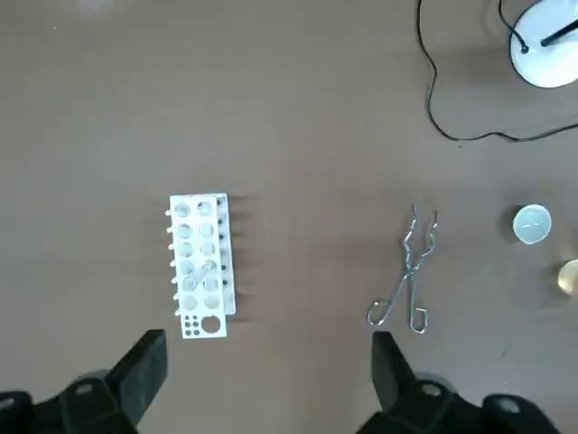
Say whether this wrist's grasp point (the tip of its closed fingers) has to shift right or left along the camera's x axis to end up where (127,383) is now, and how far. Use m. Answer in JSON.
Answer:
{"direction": "left", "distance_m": 0.043}

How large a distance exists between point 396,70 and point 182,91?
0.361 metres

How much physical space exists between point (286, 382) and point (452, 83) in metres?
0.614

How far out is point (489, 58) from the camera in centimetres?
58.1

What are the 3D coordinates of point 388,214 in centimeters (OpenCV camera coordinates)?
(17.3, -1.3, 61.9)

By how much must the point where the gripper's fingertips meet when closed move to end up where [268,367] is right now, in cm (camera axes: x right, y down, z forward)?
(-3.3, 22.5, 50.5)

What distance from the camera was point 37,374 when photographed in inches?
26.19

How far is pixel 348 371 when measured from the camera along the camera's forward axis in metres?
0.662

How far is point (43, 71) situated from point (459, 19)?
2.297 ft

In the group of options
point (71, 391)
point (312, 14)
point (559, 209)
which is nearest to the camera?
point (71, 391)

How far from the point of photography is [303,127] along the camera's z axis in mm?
599

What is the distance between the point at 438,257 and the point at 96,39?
27.46 inches

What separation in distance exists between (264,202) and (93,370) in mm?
460

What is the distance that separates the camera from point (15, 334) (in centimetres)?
65.4

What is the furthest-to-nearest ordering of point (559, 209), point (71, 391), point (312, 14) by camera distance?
point (559, 209)
point (312, 14)
point (71, 391)

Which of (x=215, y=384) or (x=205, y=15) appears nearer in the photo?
(x=205, y=15)

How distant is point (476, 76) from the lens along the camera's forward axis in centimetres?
58.5

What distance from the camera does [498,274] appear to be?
633mm

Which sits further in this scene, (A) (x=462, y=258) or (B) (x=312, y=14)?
(A) (x=462, y=258)

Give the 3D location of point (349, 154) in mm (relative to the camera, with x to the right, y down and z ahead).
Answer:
(101, -117, 604)

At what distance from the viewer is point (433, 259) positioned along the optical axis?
63.0 centimetres

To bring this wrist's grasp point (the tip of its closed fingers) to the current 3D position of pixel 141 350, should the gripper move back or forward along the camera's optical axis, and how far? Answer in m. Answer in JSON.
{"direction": "back", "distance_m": 0.036}

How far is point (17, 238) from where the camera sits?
628mm

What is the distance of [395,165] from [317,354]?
37.5 centimetres

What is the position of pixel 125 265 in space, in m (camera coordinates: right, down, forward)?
(-0.301, 0.079, 0.634)

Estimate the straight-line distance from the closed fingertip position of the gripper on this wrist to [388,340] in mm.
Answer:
54

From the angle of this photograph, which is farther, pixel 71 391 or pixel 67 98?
pixel 67 98
